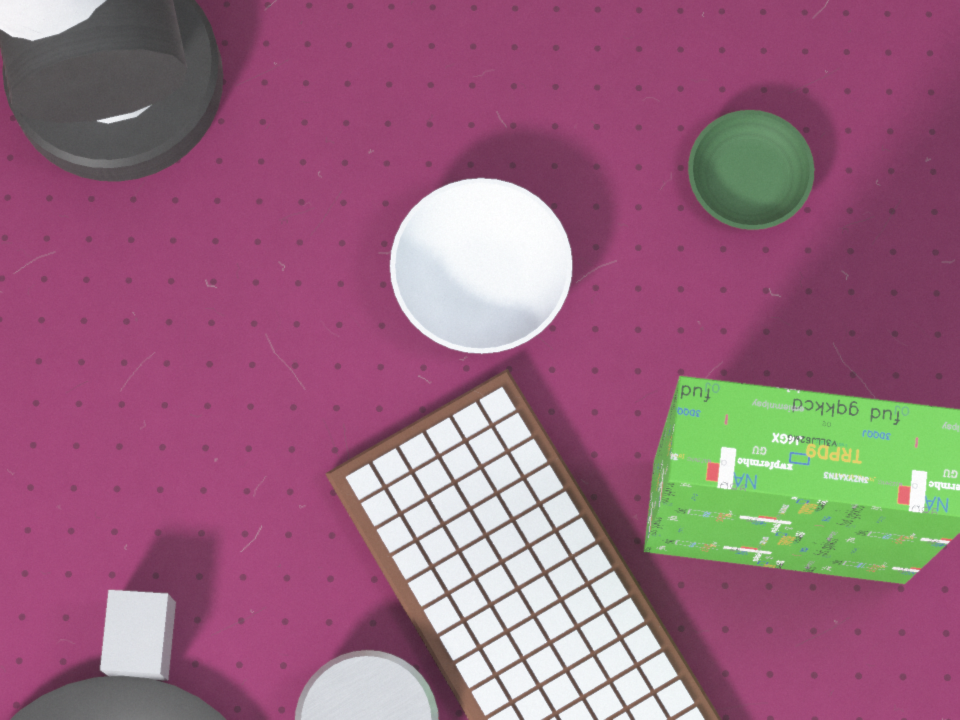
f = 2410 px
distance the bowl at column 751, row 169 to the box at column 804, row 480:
0.33 metres
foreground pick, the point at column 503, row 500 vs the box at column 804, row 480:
The box at column 804, row 480
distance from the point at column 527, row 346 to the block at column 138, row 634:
0.30 metres
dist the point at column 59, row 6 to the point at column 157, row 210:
0.22 metres
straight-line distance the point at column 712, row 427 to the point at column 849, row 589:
0.25 metres
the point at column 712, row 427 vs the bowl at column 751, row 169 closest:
The point at column 712, row 427
